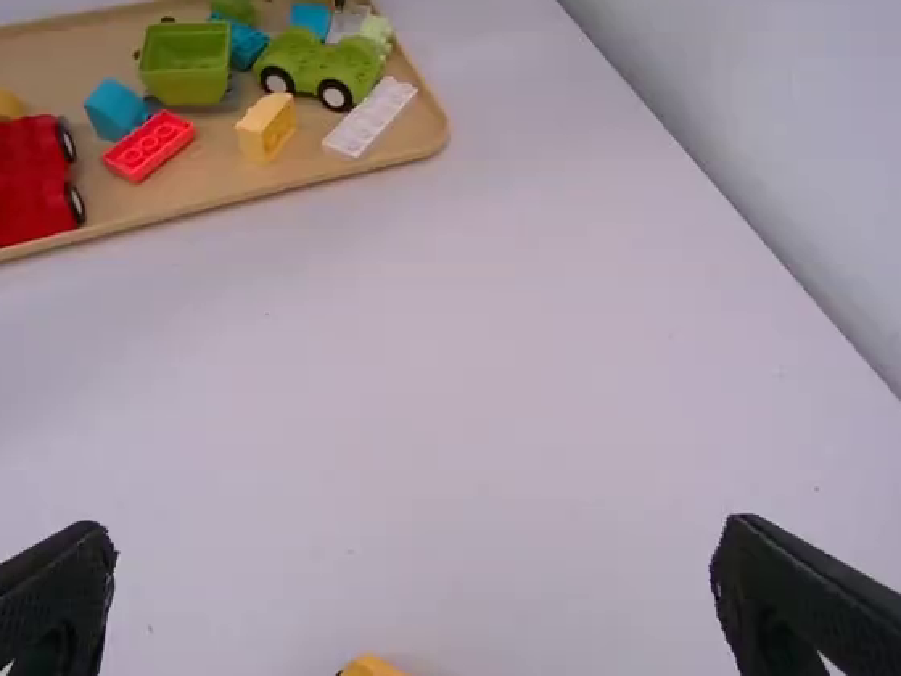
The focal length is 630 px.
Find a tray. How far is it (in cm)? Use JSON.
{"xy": [52, 58], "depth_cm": 53.1}
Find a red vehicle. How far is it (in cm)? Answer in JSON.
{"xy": [23, 198], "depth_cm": 40.2}
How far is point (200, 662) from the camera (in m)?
0.287
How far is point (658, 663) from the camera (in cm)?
29.4
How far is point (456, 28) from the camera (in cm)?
58.6
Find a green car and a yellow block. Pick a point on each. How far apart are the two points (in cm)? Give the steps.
Green car: at (338, 73), depth ≈ 49.2 cm
Yellow block: at (267, 126), depth ≈ 45.1 cm
Difference across the image ≈ 7.1 cm
Depth difference = 49.2 - 45.1 = 4.1 cm
Distance = √(difference across the image² + depth difference²) = √(7.1² + 4.1²) = 8.2 cm
